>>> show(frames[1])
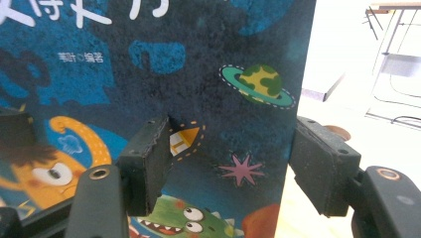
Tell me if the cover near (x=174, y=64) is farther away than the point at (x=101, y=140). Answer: no
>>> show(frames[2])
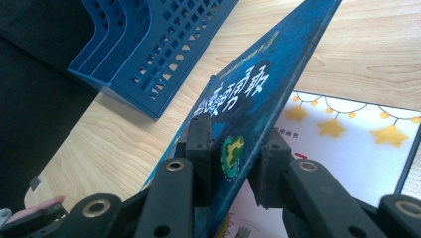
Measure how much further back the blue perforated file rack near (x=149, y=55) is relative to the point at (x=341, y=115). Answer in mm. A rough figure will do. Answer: 113 mm
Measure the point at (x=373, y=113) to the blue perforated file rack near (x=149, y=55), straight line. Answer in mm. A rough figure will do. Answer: 264 mm
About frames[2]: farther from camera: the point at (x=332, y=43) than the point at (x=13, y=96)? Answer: no
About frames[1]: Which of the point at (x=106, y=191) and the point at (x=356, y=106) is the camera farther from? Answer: the point at (x=356, y=106)
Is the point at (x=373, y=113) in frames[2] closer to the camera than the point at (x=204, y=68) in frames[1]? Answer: no
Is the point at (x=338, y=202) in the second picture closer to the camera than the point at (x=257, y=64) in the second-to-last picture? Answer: yes
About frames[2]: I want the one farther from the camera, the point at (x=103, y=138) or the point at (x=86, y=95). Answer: the point at (x=86, y=95)
